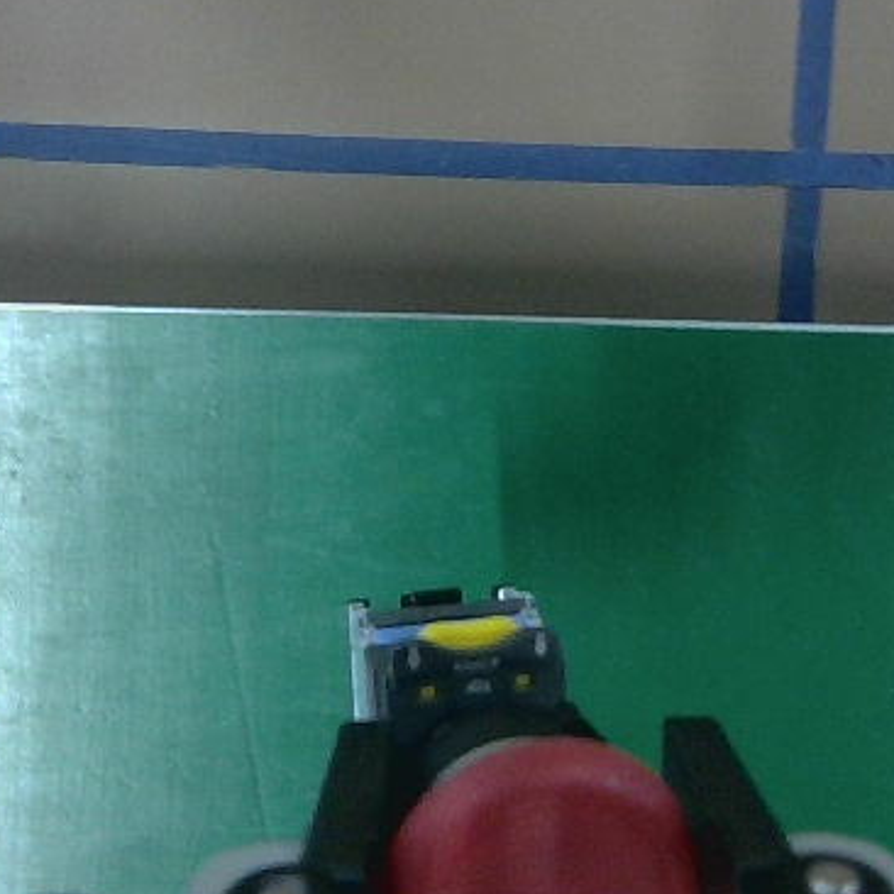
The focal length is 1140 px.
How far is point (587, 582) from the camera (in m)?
0.254
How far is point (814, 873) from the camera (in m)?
0.113
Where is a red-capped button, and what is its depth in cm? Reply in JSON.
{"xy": [553, 851], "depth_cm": 13.5}
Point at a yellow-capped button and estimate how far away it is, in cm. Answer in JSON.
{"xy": [472, 633], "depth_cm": 17.7}
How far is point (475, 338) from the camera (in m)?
0.248
